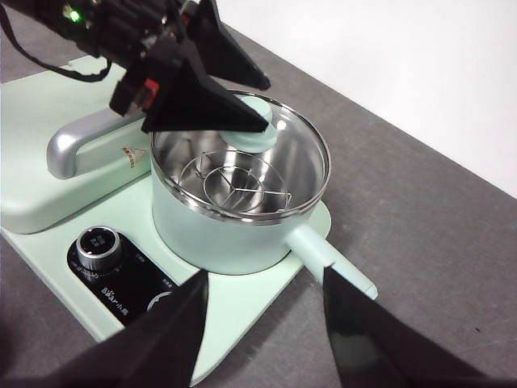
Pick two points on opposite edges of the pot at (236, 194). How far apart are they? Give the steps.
True size ≈ 15.2 cm
Opposite edges: (164, 243), (325, 187)
Size in pixels = √((325 - 164)² + (243 - 187)²) = 170 px
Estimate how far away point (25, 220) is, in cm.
30.0
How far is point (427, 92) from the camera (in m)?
0.61
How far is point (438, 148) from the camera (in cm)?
64.3
